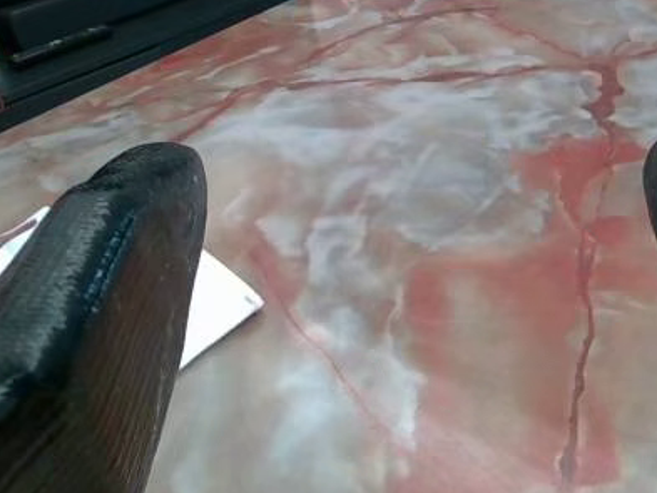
Of pixel (x=447, y=345) and the card near (x=211, y=299), the one with the larger depth is the card near (x=211, y=299).
Relative to the camera, pixel (x=415, y=199) sits at a depth of 29.9 cm.
Measured from the camera, pixel (x=97, y=244) is 6.6 cm away.
As the crow flies, pixel (x=97, y=244) to the card near (x=211, y=299) is 19.6 cm.
The range from the camera to pixel (x=477, y=186) is 29.9 cm.
